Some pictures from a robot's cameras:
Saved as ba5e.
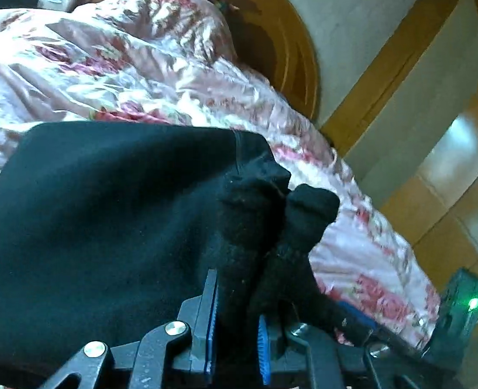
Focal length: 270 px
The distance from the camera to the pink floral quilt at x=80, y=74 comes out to 38 centimetres.
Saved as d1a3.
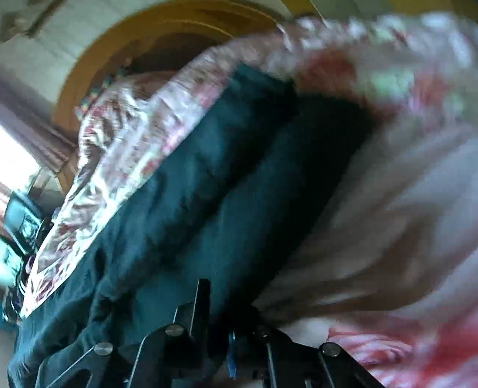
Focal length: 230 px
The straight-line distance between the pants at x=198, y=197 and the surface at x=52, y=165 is 186 centimetres.
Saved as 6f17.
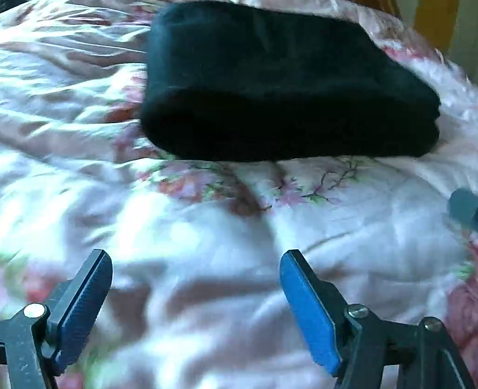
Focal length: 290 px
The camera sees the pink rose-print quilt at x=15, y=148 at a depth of 17 centimetres.
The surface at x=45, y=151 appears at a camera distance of 18 centimetres.
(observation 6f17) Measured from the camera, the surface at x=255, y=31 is 27 centimetres away.
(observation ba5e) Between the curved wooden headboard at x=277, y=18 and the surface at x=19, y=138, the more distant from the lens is the curved wooden headboard at x=277, y=18.
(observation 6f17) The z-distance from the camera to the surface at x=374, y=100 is 21 centimetres.
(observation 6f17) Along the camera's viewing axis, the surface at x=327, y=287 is 9 centimetres out.
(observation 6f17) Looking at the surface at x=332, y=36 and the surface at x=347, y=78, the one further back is the surface at x=332, y=36.
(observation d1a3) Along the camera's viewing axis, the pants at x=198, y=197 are 17 centimetres out.
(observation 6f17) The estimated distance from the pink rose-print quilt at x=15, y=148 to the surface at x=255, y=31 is 26 centimetres.
